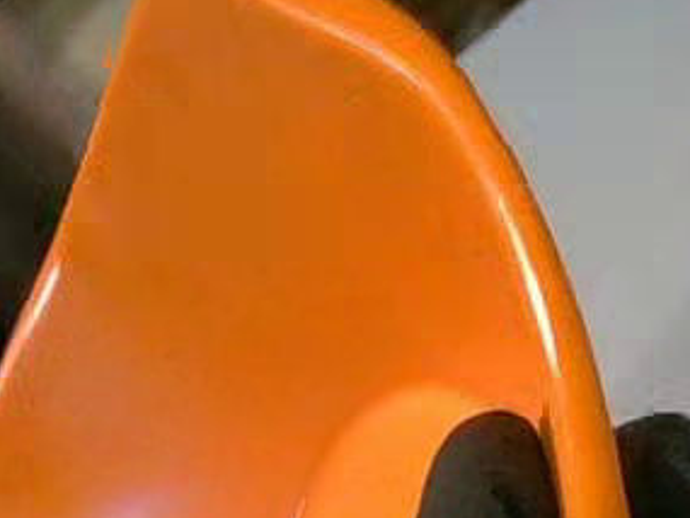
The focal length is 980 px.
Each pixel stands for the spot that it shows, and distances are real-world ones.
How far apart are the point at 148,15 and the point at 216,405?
73mm

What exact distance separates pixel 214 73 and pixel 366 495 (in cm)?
7.1

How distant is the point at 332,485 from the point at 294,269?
4.2cm

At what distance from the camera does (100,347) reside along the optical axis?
19.5cm

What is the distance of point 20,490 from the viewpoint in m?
0.21

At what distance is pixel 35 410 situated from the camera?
20.1 cm

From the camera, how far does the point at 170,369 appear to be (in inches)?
7.48

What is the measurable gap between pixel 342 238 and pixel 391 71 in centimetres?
4.5

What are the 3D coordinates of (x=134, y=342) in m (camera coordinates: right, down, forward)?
(-0.039, 0.016, 0.192)

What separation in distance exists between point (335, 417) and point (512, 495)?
0.10 meters

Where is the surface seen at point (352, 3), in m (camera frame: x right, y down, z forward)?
(0.001, -0.028, 0.112)

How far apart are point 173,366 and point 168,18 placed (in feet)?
0.23

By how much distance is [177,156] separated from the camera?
16.2 centimetres

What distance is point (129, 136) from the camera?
16.6cm

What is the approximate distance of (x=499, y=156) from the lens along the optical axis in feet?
0.28

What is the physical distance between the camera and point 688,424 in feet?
0.26

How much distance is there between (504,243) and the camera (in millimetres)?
79

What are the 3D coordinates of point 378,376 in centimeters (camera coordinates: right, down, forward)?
(0.6, 1.9, 15.8)
